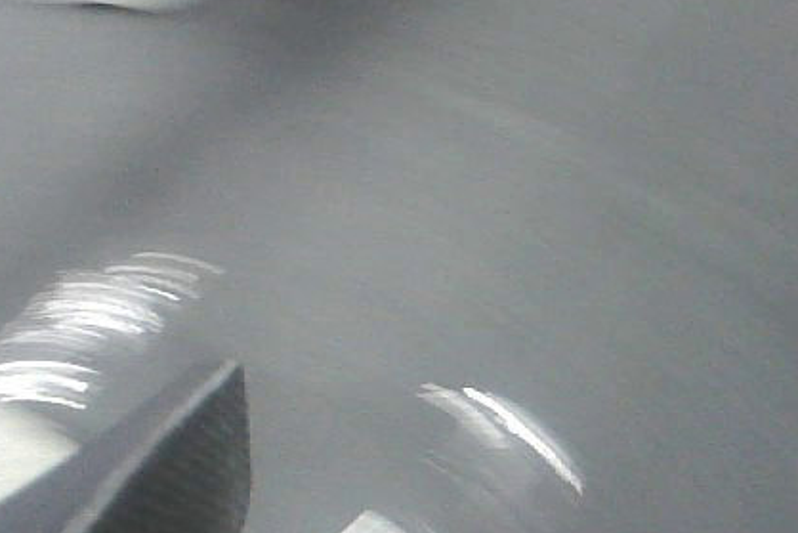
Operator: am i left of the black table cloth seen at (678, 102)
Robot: yes
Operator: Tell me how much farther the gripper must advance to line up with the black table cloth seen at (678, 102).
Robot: about 0.358 m
